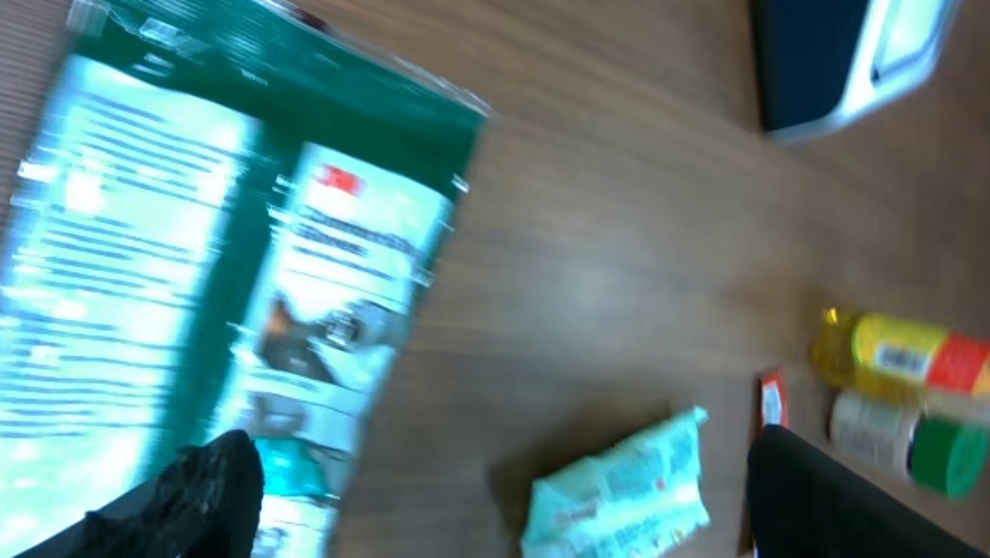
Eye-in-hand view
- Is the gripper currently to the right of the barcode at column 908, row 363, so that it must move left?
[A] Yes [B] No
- [B] No
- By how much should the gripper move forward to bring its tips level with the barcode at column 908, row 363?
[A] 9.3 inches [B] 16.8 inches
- [A] 9.3 inches
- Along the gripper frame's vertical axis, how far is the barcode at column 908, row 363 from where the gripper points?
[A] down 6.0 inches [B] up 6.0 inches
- [A] down 6.0 inches
